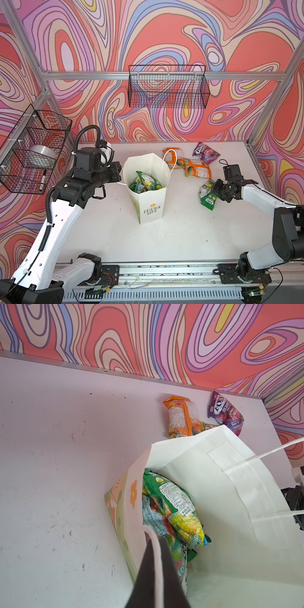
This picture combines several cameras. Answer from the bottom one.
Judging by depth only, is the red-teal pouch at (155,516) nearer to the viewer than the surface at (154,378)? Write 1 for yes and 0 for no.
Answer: 1
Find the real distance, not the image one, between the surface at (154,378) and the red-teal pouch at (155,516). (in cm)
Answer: 47.9 centimetres.
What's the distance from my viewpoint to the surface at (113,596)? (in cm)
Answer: 33.0 centimetres.
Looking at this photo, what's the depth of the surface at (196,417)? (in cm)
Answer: 53.3 centimetres.
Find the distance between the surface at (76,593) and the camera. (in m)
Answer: 0.314 metres.
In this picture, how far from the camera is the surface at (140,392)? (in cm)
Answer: 54.1 centimetres.
